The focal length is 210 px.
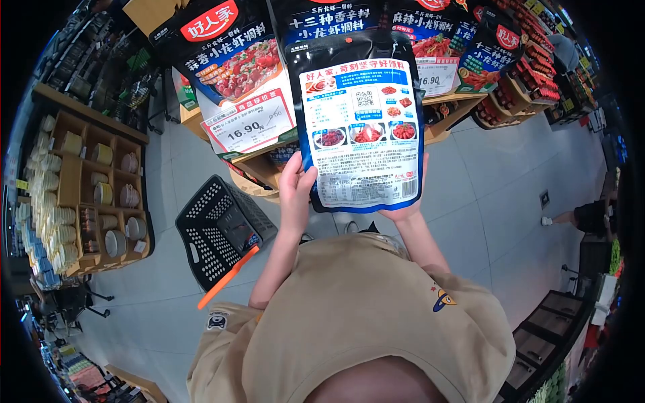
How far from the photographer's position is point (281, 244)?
296 millimetres

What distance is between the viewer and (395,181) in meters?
0.25

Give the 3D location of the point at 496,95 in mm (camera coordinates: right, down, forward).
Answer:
(1528, -985, 1065)

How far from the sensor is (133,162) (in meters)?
1.48

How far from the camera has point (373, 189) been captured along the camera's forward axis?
25.2 centimetres

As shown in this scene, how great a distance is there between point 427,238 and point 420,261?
4.8 centimetres

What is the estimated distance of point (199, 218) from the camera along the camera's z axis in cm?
113.0

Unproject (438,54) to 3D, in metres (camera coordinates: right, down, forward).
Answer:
(0.271, -0.355, 0.309)

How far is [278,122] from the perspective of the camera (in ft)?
1.13

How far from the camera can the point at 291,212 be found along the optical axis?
265 mm

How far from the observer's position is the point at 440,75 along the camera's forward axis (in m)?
0.32

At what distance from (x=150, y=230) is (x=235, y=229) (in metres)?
1.05

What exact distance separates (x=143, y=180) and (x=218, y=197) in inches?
54.19

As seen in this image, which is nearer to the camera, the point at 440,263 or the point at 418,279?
the point at 418,279

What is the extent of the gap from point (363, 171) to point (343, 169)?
26mm

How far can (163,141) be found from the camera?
1.62 meters

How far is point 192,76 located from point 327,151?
29.9cm

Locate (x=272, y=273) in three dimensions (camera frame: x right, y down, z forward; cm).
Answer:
(-7.5, 10.2, 31.7)

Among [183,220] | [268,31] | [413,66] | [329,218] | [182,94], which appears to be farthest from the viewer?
[329,218]

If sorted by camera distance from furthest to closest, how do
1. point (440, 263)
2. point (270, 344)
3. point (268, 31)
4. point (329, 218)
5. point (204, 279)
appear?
1. point (329, 218)
2. point (204, 279)
3. point (440, 263)
4. point (268, 31)
5. point (270, 344)

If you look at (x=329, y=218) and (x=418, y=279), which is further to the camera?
(x=329, y=218)

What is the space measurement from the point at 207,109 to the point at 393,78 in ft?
1.12

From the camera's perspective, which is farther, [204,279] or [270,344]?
[204,279]
